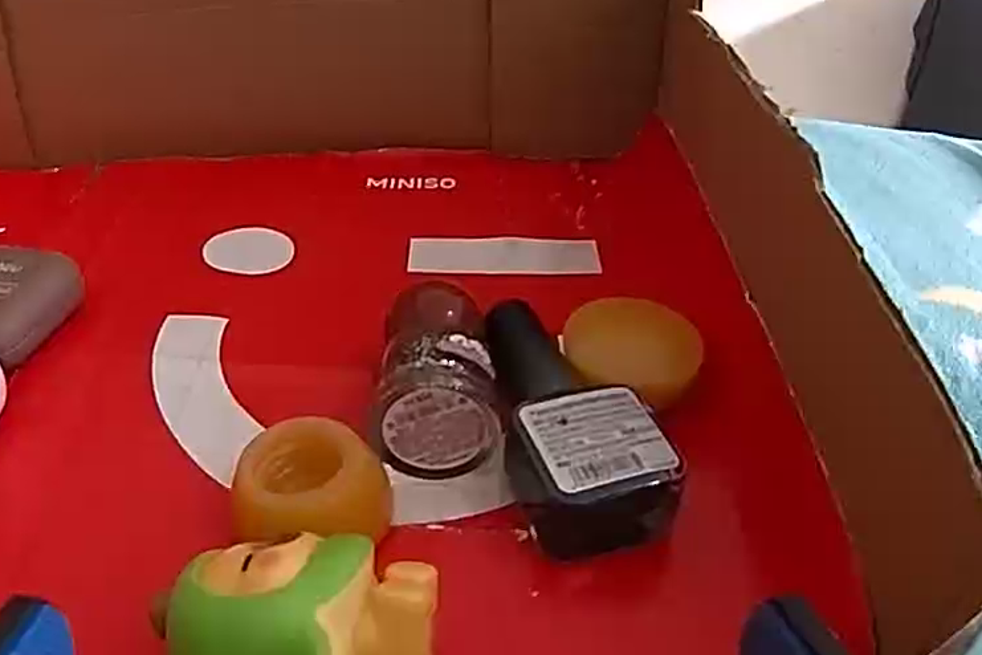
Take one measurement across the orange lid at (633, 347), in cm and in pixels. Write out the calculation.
Actual size ≈ 3.8 cm
Edges: (565, 323), (698, 370)
Size in pixels = √((698 - 565)² + (370 - 323)²) = 141 px
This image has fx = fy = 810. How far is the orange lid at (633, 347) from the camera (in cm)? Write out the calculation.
Distance from the camera = focal length · actual size / size in pixels = 810 · 3.8 / 141 = 21.8 cm
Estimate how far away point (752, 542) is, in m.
0.165
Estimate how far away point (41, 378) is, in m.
0.225
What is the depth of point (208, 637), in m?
0.127
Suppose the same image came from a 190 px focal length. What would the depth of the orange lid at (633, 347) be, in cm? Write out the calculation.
Distance from the camera = focal length · actual size / size in pixels = 190 · 3.8 / 141 = 5.1 cm
